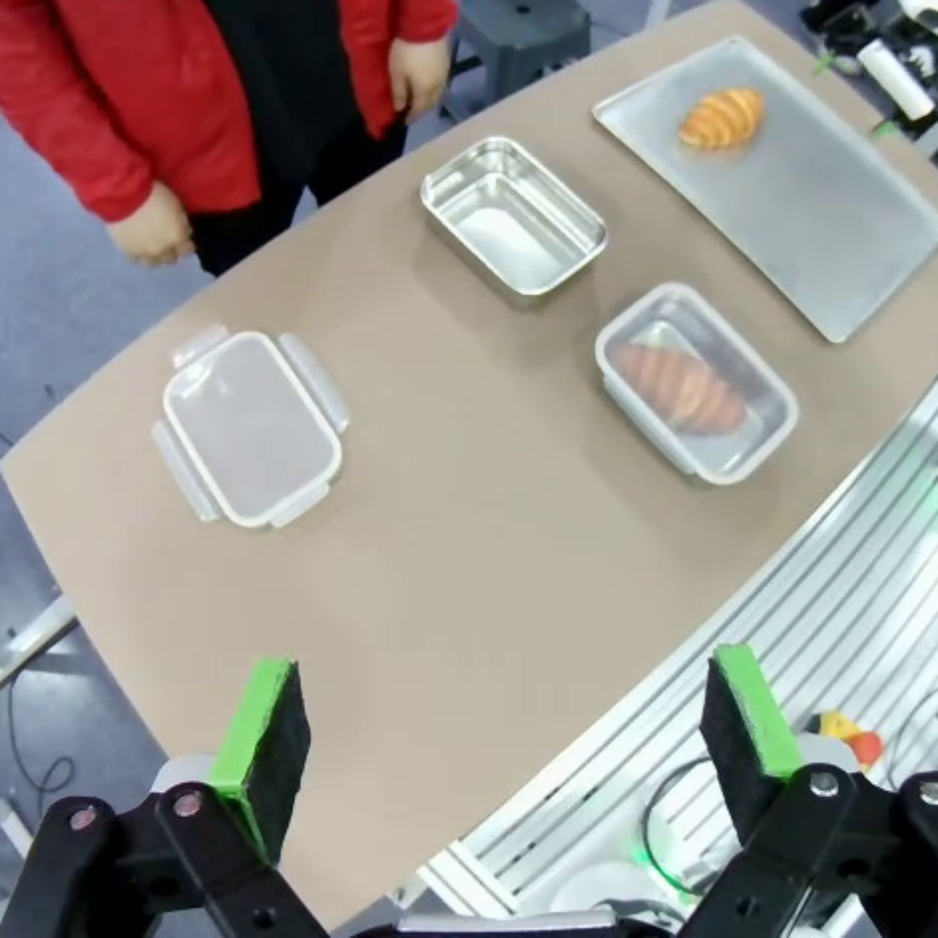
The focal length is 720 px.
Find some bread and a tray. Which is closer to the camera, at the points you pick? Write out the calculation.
Bread: pixel (676, 381), depth ≈ 69.3 cm
Tray: pixel (813, 206), depth ≈ 80.2 cm
Comparison: 69.3 < 80.2
Closer to the camera: bread
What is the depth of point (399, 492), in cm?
67.5
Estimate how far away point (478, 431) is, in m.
0.696
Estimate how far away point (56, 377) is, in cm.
157.0
